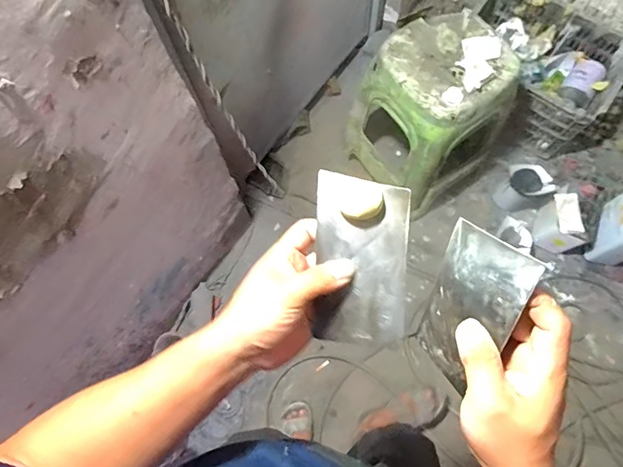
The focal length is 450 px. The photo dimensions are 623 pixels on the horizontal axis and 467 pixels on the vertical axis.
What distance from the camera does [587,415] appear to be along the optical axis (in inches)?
51.74

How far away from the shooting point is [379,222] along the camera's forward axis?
0.35 meters

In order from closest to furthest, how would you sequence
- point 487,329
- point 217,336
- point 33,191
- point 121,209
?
point 487,329 < point 217,336 < point 33,191 < point 121,209

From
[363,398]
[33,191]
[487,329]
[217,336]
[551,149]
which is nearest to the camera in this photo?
[487,329]

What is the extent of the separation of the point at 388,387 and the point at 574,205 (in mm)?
764

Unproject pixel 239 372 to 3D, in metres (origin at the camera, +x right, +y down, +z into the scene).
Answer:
(-0.056, 0.109, 0.352)

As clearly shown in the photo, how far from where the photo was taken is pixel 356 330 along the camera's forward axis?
36.3 centimetres

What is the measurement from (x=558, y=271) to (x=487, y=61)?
76.2 centimetres

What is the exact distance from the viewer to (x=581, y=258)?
1478 millimetres

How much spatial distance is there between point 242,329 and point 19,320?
0.57m

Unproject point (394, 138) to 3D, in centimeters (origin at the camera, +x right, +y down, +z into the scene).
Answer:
(29.7, -33.9, 159.4)

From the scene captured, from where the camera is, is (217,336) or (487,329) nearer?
(487,329)

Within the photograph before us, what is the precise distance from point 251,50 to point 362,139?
48.9cm

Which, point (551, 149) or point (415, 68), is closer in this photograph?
point (415, 68)

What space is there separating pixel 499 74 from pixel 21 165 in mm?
991

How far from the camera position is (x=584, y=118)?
4.297ft

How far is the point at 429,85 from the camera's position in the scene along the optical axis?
3.525 ft

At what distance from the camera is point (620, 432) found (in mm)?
1297

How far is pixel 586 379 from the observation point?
136.0cm

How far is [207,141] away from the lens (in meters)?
0.91

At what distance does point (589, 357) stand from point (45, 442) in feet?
4.87

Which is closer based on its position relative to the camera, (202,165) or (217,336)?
(217,336)

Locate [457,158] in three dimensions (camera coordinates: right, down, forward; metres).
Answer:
(0.500, -0.256, 1.531)
